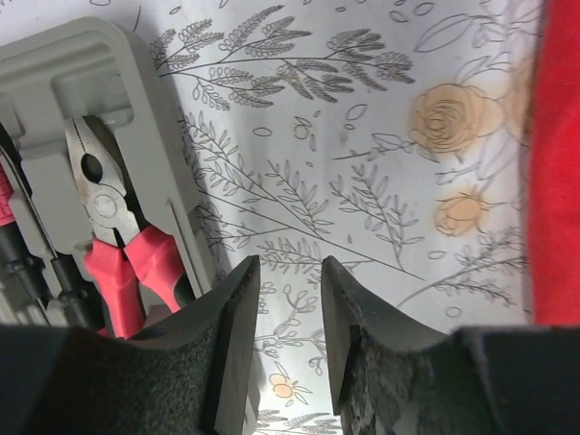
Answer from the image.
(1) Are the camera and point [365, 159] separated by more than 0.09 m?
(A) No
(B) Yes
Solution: B
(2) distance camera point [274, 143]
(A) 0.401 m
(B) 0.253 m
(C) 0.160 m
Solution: C
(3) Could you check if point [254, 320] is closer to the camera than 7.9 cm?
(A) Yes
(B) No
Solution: B
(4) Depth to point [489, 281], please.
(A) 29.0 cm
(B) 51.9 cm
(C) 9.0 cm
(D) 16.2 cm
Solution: D
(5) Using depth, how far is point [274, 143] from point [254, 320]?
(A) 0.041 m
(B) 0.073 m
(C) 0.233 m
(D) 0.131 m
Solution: B
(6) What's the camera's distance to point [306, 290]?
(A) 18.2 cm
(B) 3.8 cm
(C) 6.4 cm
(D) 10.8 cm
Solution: A
